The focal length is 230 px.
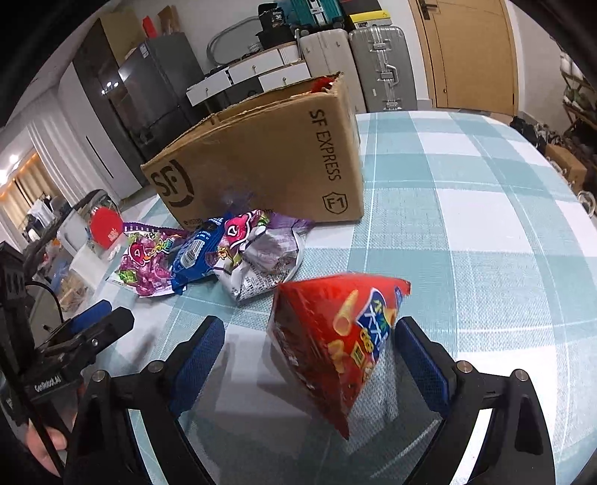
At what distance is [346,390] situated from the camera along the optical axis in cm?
8.7

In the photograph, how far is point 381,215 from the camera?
0.629 feet

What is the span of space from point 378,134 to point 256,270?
0.288 m

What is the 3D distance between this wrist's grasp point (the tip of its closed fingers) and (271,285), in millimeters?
41

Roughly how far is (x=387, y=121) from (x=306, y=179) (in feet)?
0.928

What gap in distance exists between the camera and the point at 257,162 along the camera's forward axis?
0.520 ft

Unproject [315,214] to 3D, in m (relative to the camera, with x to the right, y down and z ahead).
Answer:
(0.006, -0.036, 0.191)

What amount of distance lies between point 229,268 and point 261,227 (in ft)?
0.129

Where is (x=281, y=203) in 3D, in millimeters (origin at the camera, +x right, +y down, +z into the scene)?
(-23, -46, 188)

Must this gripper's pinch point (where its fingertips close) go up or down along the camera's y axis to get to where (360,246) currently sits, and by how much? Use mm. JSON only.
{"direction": "up", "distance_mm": 45}

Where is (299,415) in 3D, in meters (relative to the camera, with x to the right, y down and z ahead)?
(-0.005, 0.092, 0.110)

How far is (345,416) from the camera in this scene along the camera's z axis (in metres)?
0.083

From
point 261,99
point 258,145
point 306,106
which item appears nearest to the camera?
point 306,106

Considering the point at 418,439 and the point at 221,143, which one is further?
the point at 221,143

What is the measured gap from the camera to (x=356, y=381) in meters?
0.092

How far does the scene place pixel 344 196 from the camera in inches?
6.77

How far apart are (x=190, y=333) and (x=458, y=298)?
0.208 metres

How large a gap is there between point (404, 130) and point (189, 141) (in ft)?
0.998

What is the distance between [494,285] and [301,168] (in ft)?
0.532

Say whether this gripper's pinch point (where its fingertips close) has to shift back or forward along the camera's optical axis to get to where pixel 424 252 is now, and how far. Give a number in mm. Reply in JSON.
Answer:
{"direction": "forward", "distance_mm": 26}

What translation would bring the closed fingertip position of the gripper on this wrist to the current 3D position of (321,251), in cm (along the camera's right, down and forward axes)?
(0.9, -4.2, 5.6)

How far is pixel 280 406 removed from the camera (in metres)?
0.116

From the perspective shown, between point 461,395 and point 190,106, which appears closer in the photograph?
point 461,395

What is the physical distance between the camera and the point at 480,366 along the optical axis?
0.305 feet

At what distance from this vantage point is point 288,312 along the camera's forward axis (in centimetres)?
7.4

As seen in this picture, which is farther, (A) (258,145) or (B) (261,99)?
(B) (261,99)

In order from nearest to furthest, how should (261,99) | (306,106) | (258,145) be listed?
1. (306,106)
2. (258,145)
3. (261,99)
